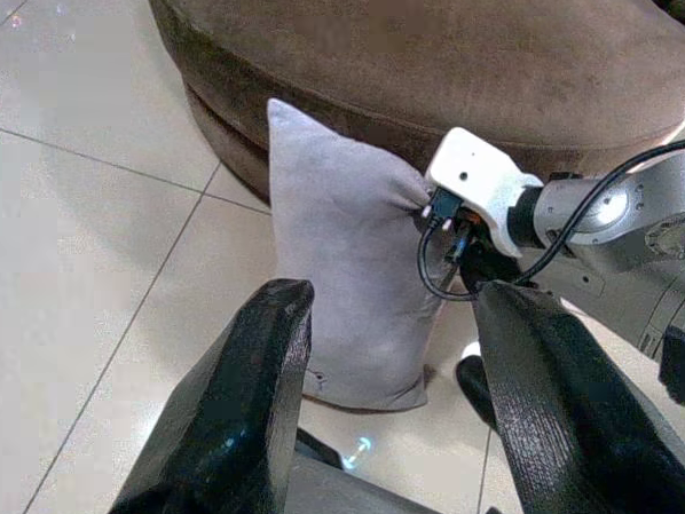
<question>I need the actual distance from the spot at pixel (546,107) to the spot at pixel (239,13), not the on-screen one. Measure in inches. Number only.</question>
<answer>12.8</answer>
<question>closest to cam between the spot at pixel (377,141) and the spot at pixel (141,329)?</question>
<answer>spot at pixel (377,141)</answer>
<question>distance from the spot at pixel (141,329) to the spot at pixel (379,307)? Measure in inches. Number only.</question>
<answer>15.2</answer>
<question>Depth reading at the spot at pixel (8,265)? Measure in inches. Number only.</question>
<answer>28.0</answer>
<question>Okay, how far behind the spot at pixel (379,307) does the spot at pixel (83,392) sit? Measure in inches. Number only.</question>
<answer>5.9</answer>
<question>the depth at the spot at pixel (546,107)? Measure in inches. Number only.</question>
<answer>18.1</answer>
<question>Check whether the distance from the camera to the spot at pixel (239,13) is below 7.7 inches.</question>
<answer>no</answer>
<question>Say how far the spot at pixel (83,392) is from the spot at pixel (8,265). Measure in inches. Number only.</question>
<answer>9.5</answer>
